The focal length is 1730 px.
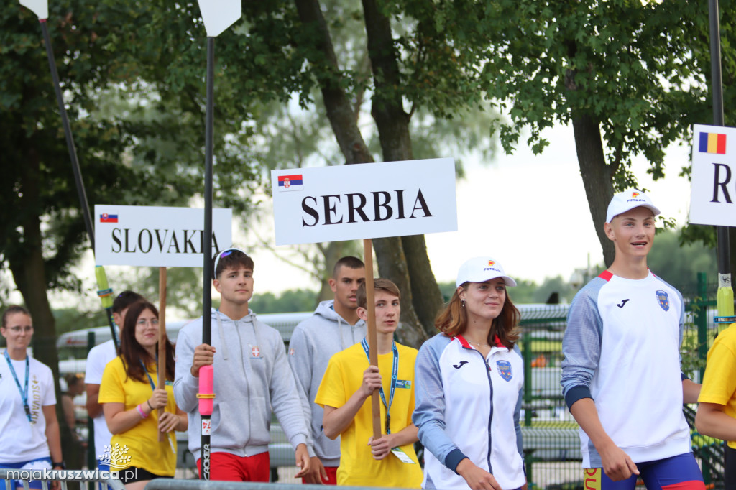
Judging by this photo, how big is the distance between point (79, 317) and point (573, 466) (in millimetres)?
44350

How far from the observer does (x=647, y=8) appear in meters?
15.5

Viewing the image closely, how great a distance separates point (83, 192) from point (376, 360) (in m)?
6.02

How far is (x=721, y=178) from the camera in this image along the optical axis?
9312mm

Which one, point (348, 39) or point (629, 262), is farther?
point (348, 39)

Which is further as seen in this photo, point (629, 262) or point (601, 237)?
point (601, 237)

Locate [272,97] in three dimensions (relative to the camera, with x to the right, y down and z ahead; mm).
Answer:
(-1183, -1835, 21469)

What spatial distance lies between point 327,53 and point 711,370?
14.9 m

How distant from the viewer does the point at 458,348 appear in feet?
27.9

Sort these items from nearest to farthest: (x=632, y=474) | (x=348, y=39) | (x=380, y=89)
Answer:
(x=632, y=474) → (x=380, y=89) → (x=348, y=39)

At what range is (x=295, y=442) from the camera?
10.6 meters

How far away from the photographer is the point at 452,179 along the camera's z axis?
9781mm

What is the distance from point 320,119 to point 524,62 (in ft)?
122

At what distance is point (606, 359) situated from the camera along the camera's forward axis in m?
8.47

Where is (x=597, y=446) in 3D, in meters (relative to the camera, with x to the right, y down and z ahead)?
(1.07, 0.94, 8.08)

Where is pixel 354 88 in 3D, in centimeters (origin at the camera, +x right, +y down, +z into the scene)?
(-16, -190, 2089)

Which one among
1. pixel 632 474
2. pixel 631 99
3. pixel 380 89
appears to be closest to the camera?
pixel 632 474

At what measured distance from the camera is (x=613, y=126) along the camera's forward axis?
15797 millimetres

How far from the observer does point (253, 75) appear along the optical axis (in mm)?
21328

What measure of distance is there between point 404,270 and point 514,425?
482 inches

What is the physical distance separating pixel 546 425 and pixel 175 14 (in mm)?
6941

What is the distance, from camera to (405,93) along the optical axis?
21.4 meters

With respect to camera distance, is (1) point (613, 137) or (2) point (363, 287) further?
(1) point (613, 137)
